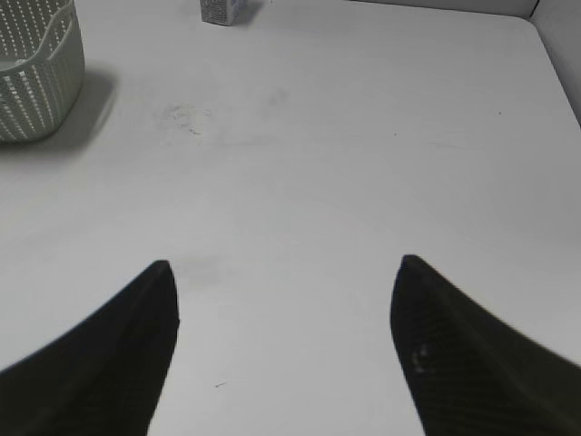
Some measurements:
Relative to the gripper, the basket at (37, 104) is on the left.
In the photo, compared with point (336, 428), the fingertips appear higher.
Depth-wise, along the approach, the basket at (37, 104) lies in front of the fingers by 29.4 centimetres.
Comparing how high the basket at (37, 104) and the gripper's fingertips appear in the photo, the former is higher.
